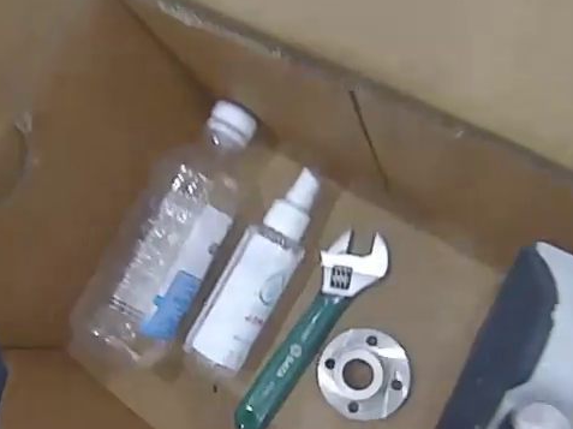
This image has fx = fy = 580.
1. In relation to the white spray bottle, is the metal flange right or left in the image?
right
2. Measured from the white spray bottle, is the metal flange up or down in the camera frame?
down
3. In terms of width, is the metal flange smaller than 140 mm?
yes
